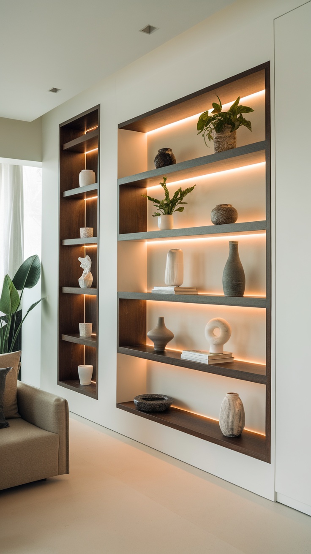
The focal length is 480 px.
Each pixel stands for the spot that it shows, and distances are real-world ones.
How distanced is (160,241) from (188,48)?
1462 mm

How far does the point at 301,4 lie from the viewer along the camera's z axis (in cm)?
258

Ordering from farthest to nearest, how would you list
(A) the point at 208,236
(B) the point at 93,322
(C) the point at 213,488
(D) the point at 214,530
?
1. (B) the point at 93,322
2. (A) the point at 208,236
3. (C) the point at 213,488
4. (D) the point at 214,530

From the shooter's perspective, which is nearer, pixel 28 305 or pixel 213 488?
pixel 213 488

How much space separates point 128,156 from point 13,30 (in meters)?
1.40

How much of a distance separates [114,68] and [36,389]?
2384 mm

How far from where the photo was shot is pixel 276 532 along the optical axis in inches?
93.7

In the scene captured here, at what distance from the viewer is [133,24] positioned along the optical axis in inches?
112

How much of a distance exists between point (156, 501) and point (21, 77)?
3.15m

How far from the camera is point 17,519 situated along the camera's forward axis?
254 centimetres

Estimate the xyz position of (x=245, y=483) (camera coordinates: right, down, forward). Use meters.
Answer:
(0.55, 1.26, 2.91)

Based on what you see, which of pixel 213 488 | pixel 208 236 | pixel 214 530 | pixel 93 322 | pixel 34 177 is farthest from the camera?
pixel 34 177

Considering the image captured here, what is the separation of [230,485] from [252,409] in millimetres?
486

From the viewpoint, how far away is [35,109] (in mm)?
4441

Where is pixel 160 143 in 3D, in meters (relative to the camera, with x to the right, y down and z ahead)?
(0.04, -1.11, 3.97)

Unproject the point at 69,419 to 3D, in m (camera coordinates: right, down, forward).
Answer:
(-0.79, 1.33, 4.42)

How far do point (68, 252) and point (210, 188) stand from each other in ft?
6.44

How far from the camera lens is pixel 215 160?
3.07m

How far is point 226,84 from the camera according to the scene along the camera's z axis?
305 cm

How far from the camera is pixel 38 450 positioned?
2.93 m

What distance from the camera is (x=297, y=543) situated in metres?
2.28

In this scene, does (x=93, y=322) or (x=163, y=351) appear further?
(x=93, y=322)
